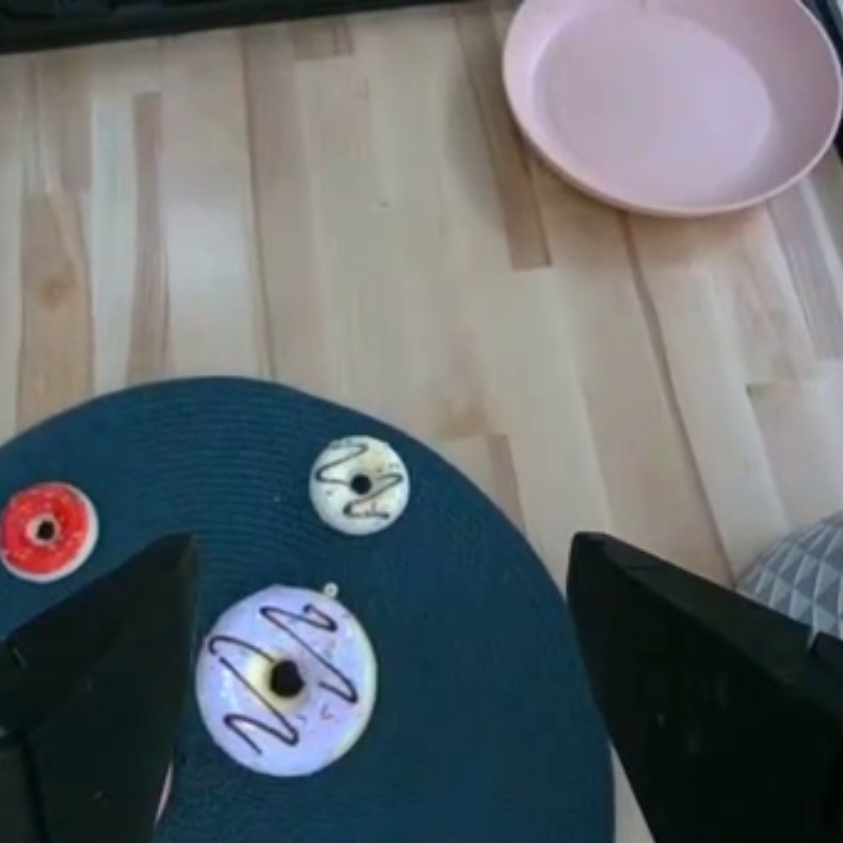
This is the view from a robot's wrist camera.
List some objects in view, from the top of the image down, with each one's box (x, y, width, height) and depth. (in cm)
pink plate: [504, 0, 339, 215], 48.8 cm
white donut: [309, 435, 101, 101], 40.6 cm
white donut: [195, 586, 181, 190], 37.5 cm

